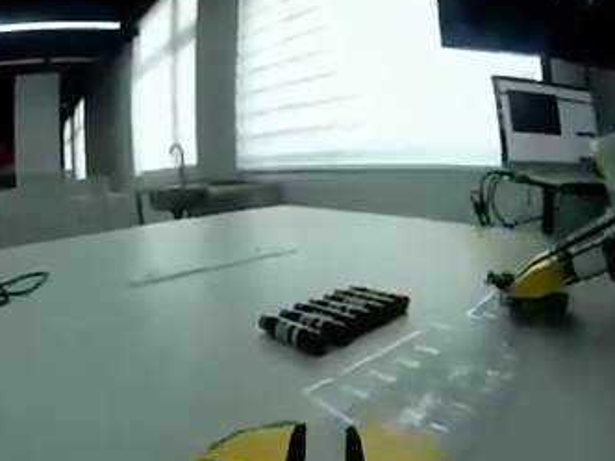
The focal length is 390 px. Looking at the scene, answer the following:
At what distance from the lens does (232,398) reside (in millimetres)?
266

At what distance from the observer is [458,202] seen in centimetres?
164.3

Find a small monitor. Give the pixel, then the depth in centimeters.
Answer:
[545, 121], 104.7 centimeters

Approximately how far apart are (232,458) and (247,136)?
276.7cm

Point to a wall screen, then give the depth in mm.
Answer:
[536,0], 966 mm

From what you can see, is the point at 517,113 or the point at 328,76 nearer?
the point at 517,113

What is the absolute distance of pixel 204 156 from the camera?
319.5 cm

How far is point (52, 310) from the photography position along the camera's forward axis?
0.520 m

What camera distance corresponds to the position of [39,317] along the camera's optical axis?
1.592 feet

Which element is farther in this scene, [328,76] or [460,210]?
[328,76]

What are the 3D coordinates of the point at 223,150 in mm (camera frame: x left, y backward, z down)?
(652, -2967, -624)

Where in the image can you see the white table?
(67, 419)

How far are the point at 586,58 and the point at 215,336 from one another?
130.6 cm

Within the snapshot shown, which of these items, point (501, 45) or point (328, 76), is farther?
point (328, 76)

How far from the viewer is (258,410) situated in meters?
0.248

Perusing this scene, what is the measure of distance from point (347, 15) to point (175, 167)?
236.3cm

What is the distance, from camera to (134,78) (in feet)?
14.267

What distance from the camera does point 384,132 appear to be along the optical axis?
6.200 feet

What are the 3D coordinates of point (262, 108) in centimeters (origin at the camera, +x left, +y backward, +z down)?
(30.8, -256.7, -83.1)

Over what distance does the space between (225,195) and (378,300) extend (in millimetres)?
2166
